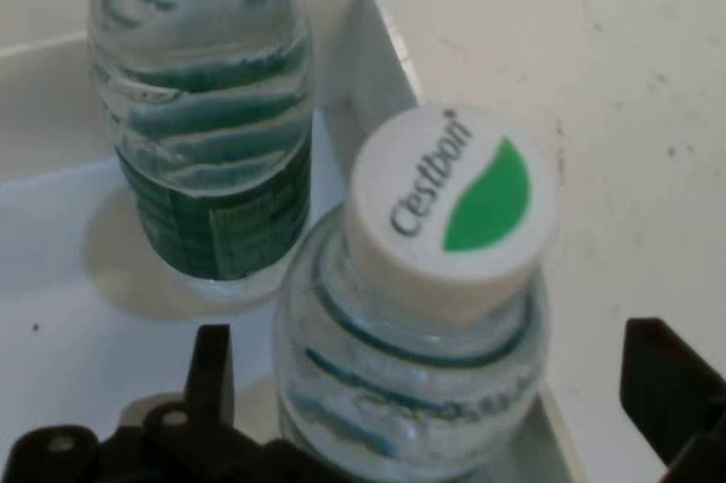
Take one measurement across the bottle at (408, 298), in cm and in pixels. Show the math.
True size ~ 5.3 cm
Opposite edges: (281, 288), (545, 309)
Apparent size = sqrt((545 - 281)**2 + (309 - 288)**2) = 265 px
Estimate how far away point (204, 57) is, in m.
0.202
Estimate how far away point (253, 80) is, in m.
0.212
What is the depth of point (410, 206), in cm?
13.3
